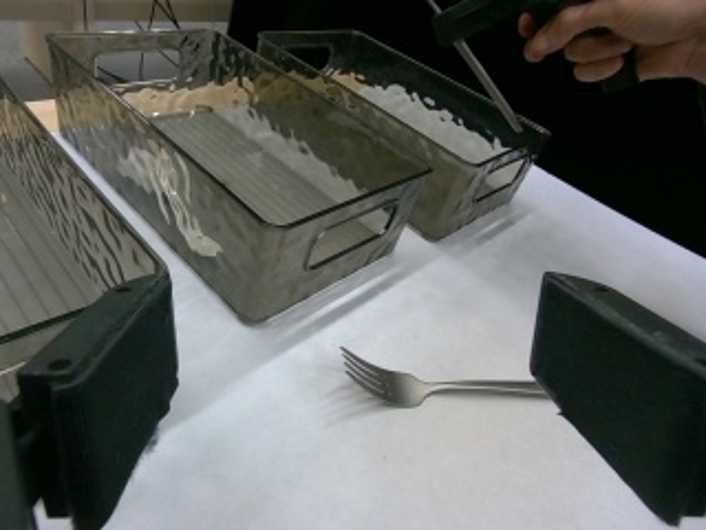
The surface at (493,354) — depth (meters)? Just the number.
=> 0.324
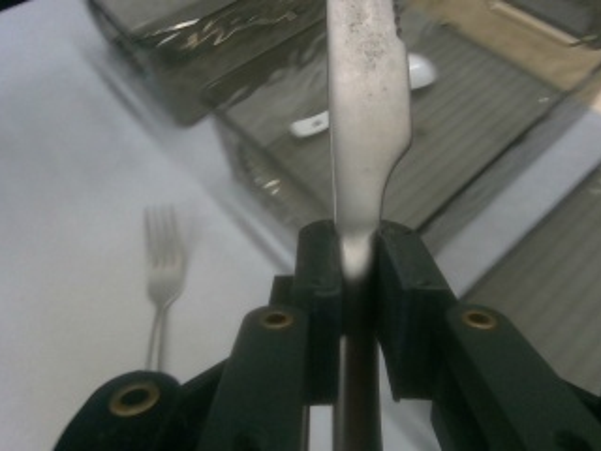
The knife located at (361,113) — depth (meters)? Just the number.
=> 0.086
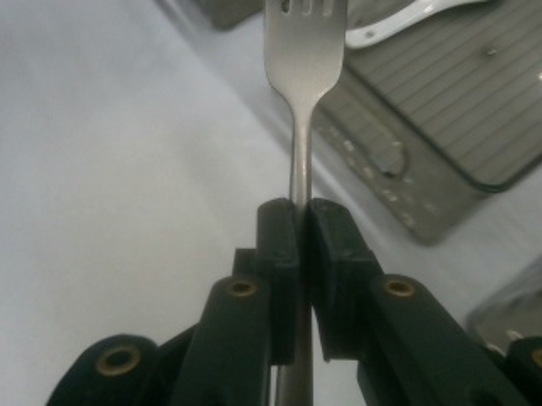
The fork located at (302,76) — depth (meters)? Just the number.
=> 0.116
